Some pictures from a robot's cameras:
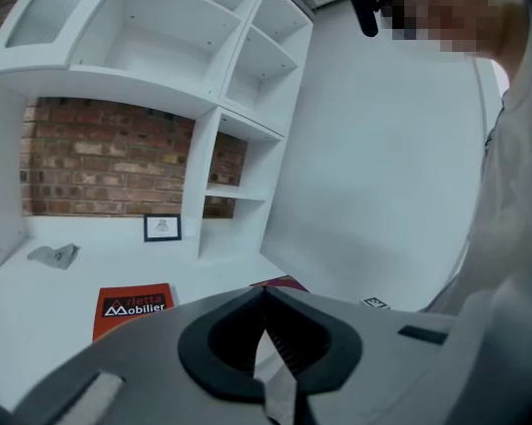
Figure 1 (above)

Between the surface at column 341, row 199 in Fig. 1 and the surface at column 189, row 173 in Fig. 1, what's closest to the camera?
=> The surface at column 189, row 173 in Fig. 1
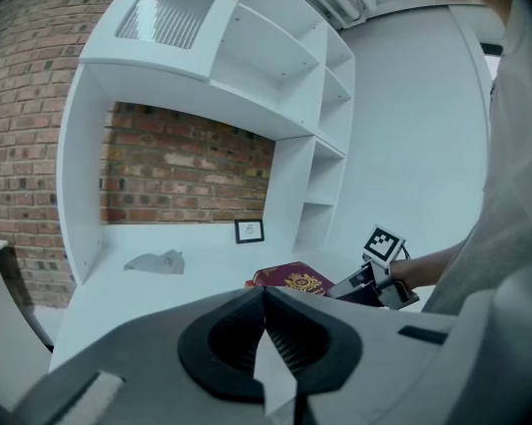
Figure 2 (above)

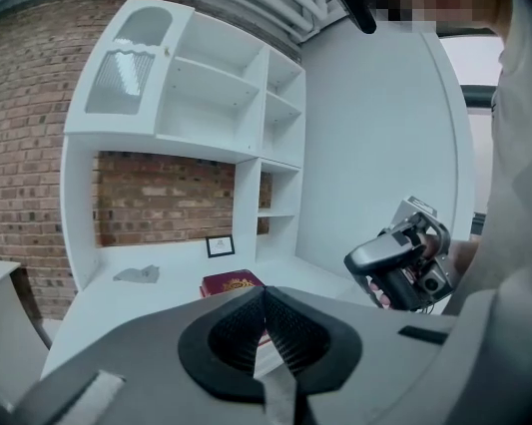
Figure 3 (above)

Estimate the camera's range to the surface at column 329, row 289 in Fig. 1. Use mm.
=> 739mm
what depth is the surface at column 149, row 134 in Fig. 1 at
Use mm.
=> 476mm
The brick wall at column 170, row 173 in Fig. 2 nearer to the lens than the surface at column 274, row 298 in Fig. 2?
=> No
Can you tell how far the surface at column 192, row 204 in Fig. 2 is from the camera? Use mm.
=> 619mm
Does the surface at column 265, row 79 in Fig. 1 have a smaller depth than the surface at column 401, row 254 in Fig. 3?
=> No
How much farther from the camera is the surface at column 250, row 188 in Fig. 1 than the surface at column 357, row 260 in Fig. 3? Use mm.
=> 551mm
